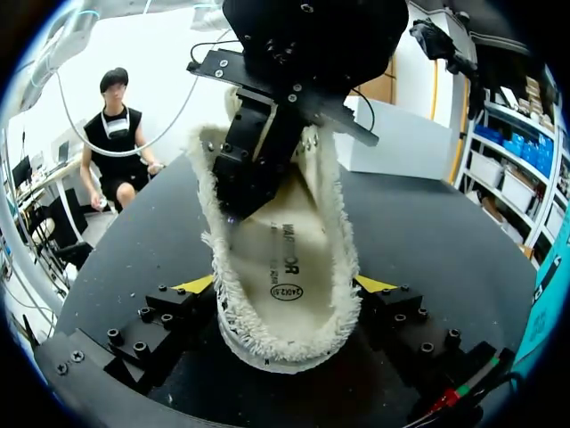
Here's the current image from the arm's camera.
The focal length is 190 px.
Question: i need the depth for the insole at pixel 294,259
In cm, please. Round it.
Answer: 12 cm or so.

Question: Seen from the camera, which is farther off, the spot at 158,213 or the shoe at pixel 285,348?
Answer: The spot at 158,213 lies farther out.

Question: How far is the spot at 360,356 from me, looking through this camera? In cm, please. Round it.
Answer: Looks like 8 cm.

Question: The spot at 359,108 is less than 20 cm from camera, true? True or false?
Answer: False

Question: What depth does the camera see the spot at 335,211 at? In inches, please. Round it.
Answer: Roughly 4 in.

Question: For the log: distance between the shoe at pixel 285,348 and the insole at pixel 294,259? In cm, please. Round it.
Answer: 6 cm

